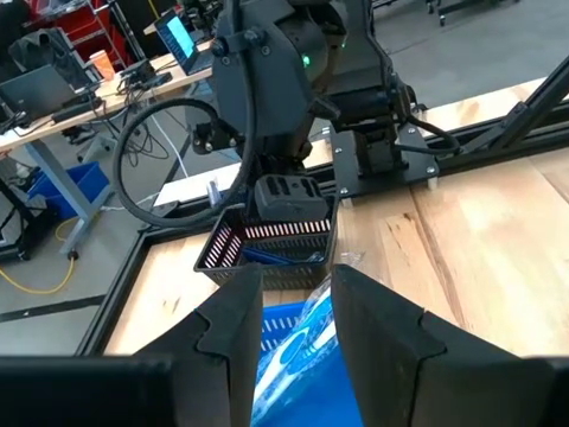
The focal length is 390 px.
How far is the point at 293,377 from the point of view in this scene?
0.307m

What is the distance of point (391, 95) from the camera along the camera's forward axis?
421mm

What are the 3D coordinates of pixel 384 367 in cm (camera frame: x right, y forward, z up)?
(1.8, 7.1, -2.8)

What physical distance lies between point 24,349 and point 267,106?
2156 millimetres

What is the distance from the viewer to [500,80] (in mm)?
2279

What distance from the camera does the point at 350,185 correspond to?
510 mm

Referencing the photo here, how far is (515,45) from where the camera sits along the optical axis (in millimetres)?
2555

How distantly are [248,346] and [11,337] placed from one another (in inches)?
95.22

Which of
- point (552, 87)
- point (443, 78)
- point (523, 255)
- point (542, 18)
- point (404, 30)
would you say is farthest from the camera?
point (404, 30)

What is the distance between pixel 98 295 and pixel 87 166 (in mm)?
1497

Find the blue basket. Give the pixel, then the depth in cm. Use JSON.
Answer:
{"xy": [323, 395], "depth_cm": 32.2}

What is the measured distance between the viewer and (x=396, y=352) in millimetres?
66

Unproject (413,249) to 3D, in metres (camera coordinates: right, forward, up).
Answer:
(0.138, 0.421, -0.039)

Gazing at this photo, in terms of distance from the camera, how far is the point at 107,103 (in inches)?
72.00

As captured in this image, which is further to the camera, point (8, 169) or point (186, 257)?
point (8, 169)

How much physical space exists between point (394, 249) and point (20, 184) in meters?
3.174

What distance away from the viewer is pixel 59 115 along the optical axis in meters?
1.917

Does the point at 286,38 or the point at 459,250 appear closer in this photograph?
the point at 286,38
